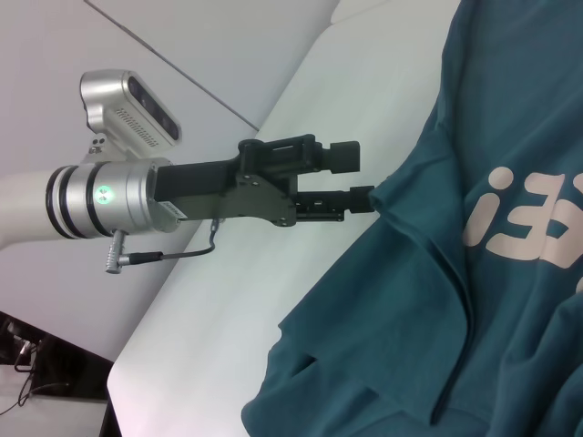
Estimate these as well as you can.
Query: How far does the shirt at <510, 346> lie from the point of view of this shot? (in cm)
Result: Its depth is about 26.9 cm.
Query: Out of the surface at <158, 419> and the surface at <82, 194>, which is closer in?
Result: It's the surface at <82, 194>.
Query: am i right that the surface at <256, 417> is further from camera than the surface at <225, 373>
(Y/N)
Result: N
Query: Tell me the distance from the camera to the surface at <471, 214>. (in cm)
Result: Close to 34.2 cm.
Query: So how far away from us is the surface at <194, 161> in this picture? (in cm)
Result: It's about 82.8 cm away.
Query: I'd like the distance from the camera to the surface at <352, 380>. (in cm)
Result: The depth is 34.4 cm.
